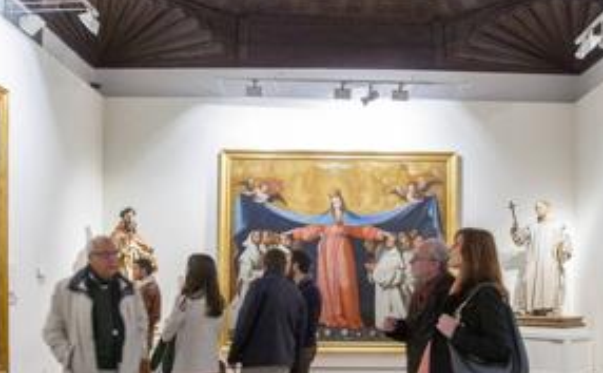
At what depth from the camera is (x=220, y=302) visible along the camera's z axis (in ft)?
16.1

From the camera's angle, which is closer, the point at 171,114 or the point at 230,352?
the point at 230,352

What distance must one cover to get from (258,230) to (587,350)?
5005 mm

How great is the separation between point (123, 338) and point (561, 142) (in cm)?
787

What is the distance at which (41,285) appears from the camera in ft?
26.5

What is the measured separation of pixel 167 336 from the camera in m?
4.83

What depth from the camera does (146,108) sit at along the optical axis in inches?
416

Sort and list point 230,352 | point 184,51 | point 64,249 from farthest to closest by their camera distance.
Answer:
point 184,51 → point 64,249 → point 230,352

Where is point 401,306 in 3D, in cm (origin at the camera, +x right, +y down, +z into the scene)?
(153, 182, 1002)

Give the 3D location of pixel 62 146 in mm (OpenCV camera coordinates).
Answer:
(-3047, -488, 8979)

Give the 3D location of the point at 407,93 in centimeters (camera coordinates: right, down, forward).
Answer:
(156, -132, 984)

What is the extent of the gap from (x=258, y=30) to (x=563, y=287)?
5852 millimetres

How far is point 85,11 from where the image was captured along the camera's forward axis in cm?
837

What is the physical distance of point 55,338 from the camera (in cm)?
441

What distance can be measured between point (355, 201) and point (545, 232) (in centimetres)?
280

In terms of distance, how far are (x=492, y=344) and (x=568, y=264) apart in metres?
7.38

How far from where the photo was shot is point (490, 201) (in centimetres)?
1017

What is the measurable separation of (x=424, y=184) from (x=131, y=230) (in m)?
4.31

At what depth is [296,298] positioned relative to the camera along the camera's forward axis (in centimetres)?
526

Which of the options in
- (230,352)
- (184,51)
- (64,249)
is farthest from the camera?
(184,51)

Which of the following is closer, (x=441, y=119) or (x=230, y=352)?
(x=230, y=352)

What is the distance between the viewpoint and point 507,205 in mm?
10115

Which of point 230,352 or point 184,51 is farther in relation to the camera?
point 184,51
